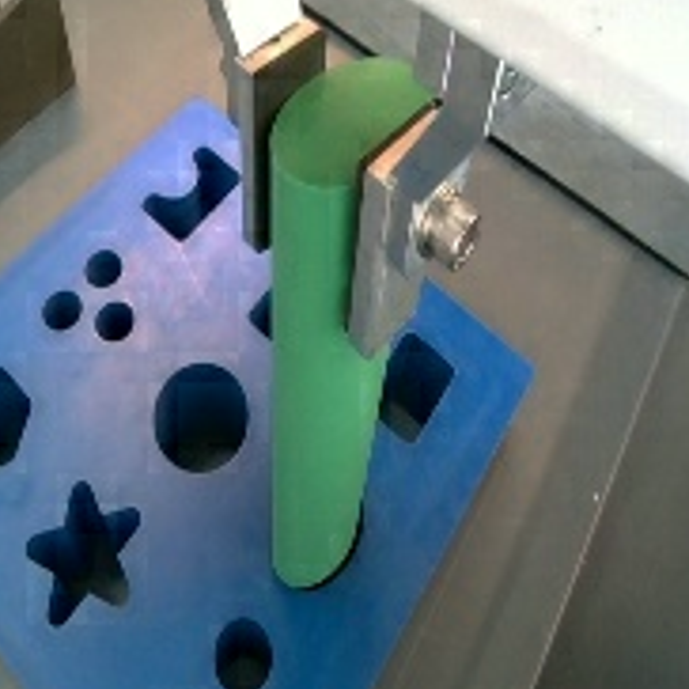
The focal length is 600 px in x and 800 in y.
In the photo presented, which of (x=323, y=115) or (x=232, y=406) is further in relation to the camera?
(x=232, y=406)

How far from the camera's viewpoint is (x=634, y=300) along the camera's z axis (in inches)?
15.81

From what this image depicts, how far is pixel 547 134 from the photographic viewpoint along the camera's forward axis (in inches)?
17.19

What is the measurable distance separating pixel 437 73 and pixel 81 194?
0.338m

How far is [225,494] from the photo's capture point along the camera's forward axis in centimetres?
25.0

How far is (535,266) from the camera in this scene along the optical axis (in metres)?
0.403

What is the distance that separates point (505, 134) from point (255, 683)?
0.333 m

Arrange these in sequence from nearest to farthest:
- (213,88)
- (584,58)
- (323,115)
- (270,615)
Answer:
(584,58)
(323,115)
(270,615)
(213,88)

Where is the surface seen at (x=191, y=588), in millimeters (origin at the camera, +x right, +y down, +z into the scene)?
(-62, 74, 230)

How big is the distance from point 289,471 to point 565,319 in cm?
25.8

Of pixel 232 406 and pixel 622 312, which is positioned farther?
pixel 622 312

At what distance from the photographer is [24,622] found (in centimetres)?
21.4

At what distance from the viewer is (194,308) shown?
0.289 m

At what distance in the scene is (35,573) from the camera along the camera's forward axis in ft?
0.731

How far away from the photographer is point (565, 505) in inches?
12.95

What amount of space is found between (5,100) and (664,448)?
42.5 centimetres

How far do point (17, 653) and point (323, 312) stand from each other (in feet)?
0.549

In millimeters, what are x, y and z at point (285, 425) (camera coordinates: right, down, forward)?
(-17, 18, 173)

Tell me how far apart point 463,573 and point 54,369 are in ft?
0.702

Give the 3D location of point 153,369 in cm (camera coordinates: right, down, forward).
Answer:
(-9.0, 0.9, 27.1)

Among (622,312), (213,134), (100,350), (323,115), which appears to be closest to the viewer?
(323,115)

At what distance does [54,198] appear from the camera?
1.224 feet

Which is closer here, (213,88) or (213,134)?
(213,134)
